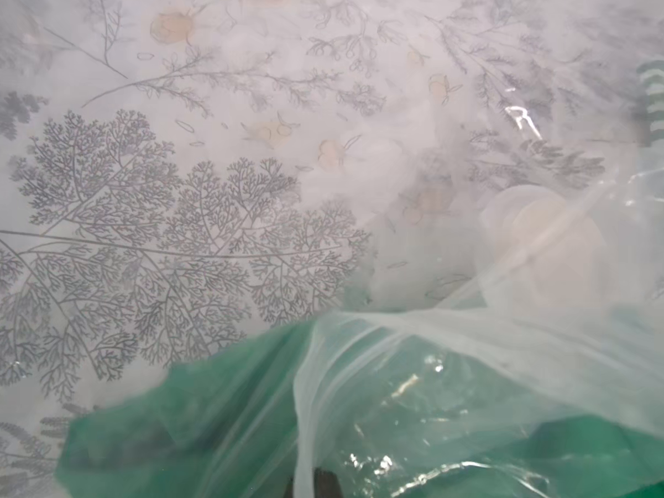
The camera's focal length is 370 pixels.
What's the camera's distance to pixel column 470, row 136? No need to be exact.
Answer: 186 millimetres
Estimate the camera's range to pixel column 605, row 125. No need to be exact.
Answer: 207 millimetres
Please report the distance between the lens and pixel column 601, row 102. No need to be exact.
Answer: 213 millimetres
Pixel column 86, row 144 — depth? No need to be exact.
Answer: 143 millimetres
